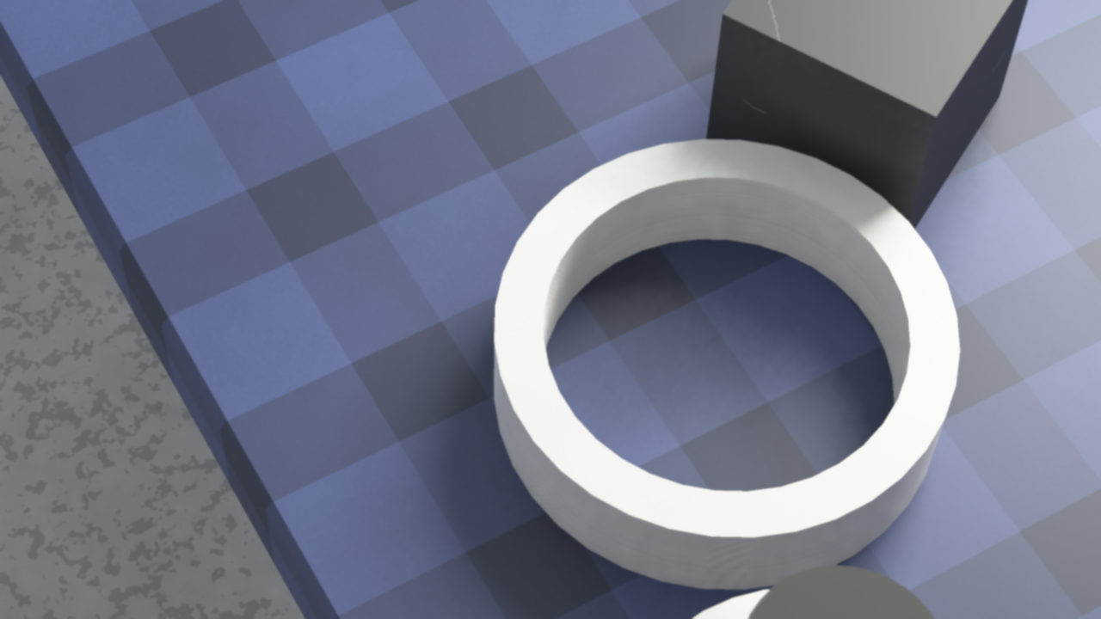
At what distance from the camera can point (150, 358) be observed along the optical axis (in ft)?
5.023

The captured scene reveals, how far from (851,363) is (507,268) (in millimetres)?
79

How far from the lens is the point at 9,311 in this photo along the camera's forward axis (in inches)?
60.89

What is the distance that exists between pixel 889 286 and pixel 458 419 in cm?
9.5

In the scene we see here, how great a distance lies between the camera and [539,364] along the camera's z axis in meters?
0.503

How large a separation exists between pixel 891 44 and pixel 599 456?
10.7cm

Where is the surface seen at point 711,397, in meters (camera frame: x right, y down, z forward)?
(0.035, 0.019, 0.528)

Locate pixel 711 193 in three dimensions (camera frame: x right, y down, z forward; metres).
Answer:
(0.035, -0.025, 0.534)

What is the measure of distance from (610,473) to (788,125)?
9.5 cm

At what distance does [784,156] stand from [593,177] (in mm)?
42

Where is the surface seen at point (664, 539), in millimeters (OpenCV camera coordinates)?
(23, 46, 489)

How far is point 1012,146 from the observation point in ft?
1.851

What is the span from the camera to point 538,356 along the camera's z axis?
1.654 ft

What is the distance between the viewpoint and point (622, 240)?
0.539 metres

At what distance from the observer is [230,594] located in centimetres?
144.8

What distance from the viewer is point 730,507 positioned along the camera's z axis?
0.487 meters

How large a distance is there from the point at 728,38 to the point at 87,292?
1.084m

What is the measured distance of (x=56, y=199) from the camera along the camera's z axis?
1.592 m
